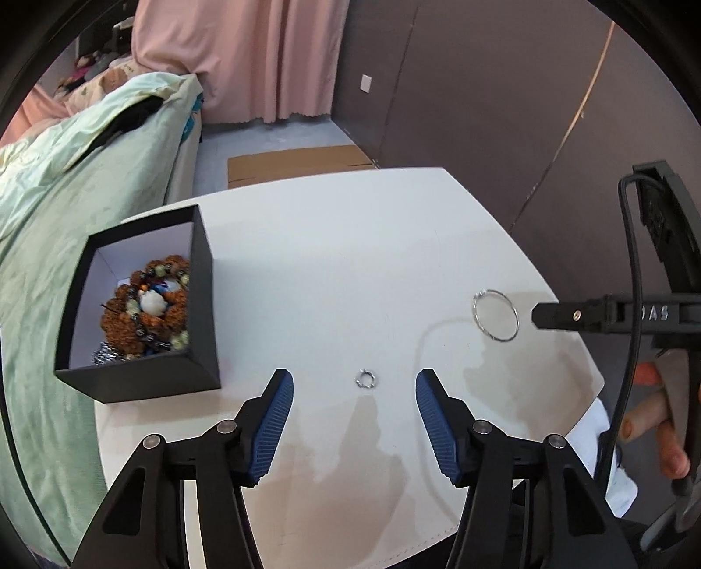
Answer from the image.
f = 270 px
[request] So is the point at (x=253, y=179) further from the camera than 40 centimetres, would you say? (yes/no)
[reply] yes
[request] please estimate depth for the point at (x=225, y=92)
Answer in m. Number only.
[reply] 0.991
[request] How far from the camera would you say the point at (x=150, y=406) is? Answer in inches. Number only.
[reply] 5.2
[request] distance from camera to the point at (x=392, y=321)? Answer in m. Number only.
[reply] 0.200
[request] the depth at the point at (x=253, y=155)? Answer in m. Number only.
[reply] 1.105
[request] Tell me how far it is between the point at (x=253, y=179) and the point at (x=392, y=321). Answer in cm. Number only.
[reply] 105.3
